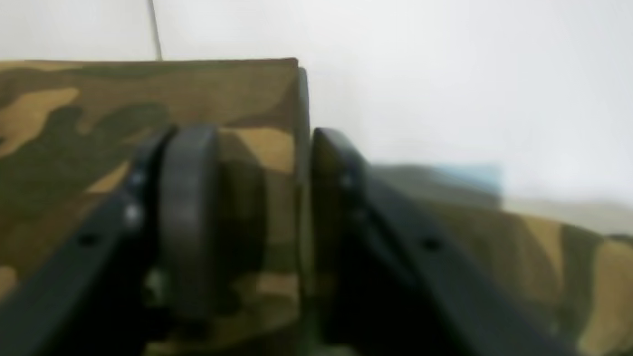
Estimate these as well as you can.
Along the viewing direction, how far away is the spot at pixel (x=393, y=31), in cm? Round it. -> Approx. 13 centimetres.
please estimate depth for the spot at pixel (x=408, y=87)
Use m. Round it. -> Approx. 0.14 metres.
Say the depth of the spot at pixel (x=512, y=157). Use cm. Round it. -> Approx. 14 centimetres.
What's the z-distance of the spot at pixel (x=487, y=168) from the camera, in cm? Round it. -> Approx. 14 centimetres.
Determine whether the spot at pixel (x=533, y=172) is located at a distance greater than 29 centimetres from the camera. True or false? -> False.
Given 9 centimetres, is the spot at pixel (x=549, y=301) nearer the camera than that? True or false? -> False.
